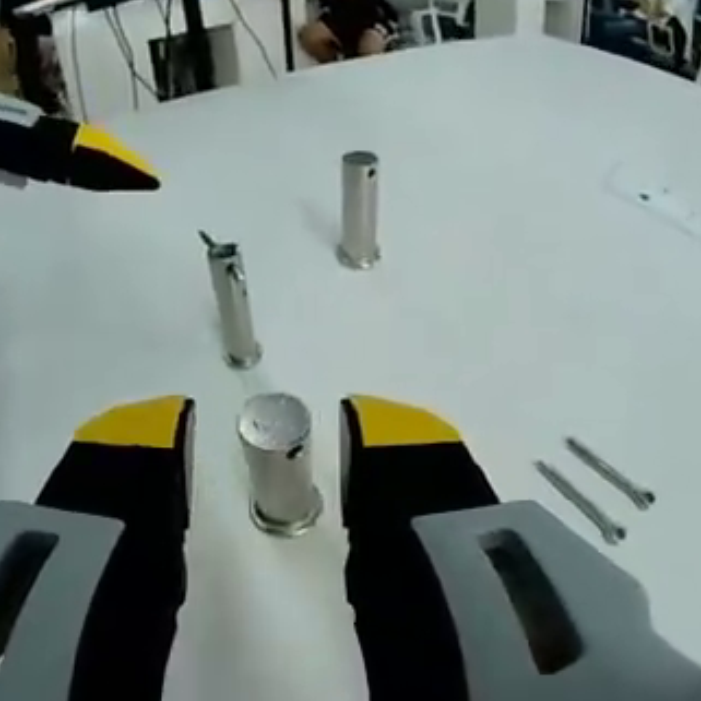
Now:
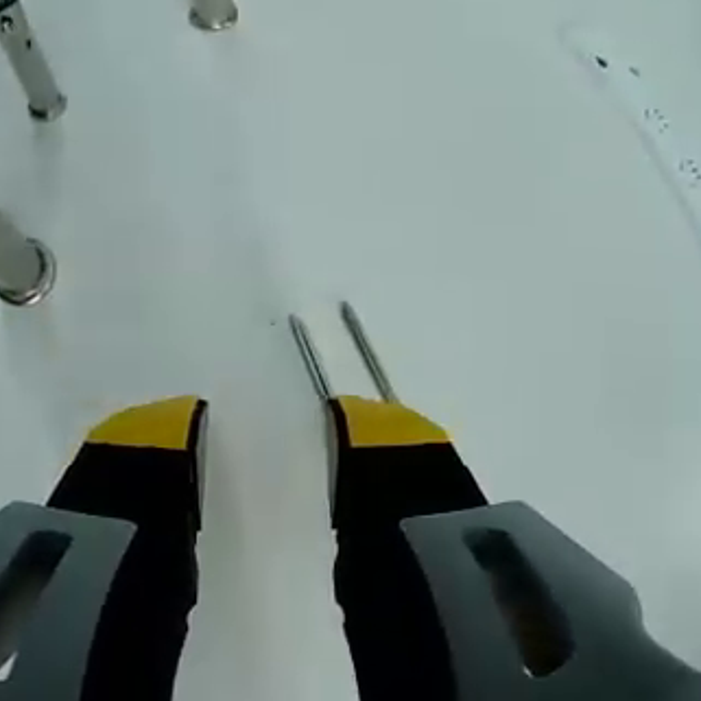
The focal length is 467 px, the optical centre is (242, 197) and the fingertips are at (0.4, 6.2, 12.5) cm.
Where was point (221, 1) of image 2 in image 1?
[368, 240]
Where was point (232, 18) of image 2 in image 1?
[376, 255]
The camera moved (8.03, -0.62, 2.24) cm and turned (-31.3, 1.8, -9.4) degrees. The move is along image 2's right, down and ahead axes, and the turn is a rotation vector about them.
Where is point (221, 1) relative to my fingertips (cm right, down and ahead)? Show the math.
Match in image 1: (368, 240)
Lens distortion: small
With the camera's turn undone = (368, 240) rotated by (31.3, -1.8, 9.4) degrees = (376, -7)
Disparity in x = 376 - 221 = 155 px
Pixels from centre = 376 - 242 = 134 px
Depth = (focal length * move right - pixels from centre * move ahead) / disparity = (467 * 8.03 - 134 * 2.24) / 155 = (3750.01 - 300.16) / 155 = 3449.85 / 155 = 22.3 cm
Right of the camera: about -1.1 cm
Down from the camera: about -10.0 cm
From the fingertips = (right, down, depth) - fingertips = (-1.1, -10.0, 22.3) - (0.4, 6.2, 12.5) = (-1.5, -16.2, 9.8) cm
Would closing now pinch that exact spot? no
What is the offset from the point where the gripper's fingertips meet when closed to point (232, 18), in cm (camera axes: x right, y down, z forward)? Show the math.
Match in image 1: (376, 255)
Lens distortion: small
With the camera's turn undone = (376, 255) rotated by (31.3, -1.8, 9.4) degrees = (380, 12)
Disparity in x = 380 - 232 = 148 px
Pixels from centre = 380 - 242 = 138 px
Depth = (focal length * move right - pixels from centre * move ahead) / disparity = (467 * 8.03 - 138 * 2.24) / 148 = (3750.01 - 309.12) / 148 = 3440.89 / 148 = 23.2 cm
Right of the camera: about -0.5 cm
Down from the camera: about -9.4 cm
From the fingertips = (right, down, depth) - fingertips = (-0.5, -9.4, 23.2) - (0.4, 6.2, 12.5) = (-0.9, -15.6, 10.7) cm
Would closing now pinch that exact spot? no
